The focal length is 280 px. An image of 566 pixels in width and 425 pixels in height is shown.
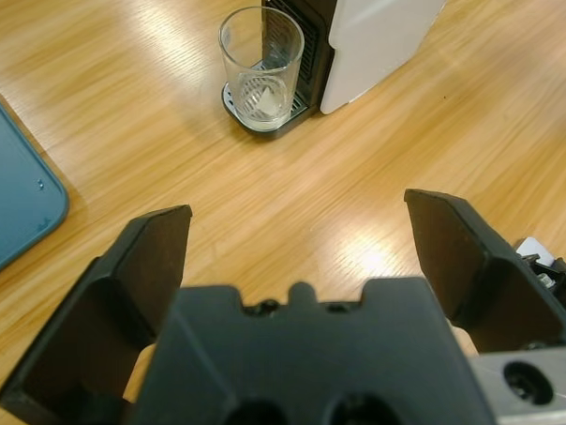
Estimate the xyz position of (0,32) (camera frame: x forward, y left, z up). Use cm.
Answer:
(35.7, 36.2, 23.0)

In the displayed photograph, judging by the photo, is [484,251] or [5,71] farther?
[5,71]

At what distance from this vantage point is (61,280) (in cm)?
27.0

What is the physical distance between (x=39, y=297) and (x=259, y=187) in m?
0.236

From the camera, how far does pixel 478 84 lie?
0.397 metres

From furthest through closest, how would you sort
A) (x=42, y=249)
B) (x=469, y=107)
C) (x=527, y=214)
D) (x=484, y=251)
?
1. (x=469, y=107)
2. (x=527, y=214)
3. (x=42, y=249)
4. (x=484, y=251)

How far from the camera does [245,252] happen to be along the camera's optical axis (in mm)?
293

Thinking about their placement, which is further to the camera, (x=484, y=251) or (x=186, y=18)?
(x=186, y=18)

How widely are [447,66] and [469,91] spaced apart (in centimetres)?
4.9

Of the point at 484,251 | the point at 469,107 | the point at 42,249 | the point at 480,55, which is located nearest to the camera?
the point at 484,251

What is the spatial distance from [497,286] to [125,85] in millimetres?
405

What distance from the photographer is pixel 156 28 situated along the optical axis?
377 mm

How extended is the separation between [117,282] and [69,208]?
281 millimetres

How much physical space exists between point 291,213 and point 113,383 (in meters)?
0.248

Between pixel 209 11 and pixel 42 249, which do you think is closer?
pixel 42 249

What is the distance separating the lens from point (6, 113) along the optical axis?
314 mm

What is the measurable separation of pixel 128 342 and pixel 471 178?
397 mm

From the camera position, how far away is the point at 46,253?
0.908 feet

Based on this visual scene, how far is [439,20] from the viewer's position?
43.2 cm

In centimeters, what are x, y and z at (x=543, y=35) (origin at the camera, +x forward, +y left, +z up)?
(44.9, -43.8, 30.0)

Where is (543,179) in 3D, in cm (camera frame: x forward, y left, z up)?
(35.5, -34.6, 4.4)

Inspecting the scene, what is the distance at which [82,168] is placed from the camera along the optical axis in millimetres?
308

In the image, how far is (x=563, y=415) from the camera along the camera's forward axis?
37 mm
